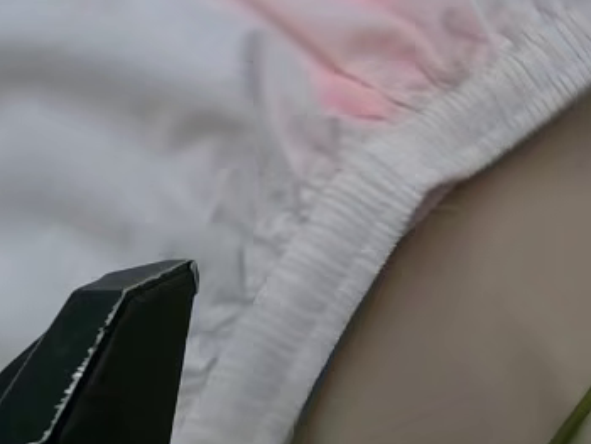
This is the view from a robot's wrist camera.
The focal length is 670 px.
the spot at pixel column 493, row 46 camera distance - 21.6cm
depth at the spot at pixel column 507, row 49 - 21.5cm
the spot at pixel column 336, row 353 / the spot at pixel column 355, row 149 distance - 5.9cm
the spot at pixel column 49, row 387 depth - 6.2cm
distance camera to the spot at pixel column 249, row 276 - 18.1cm
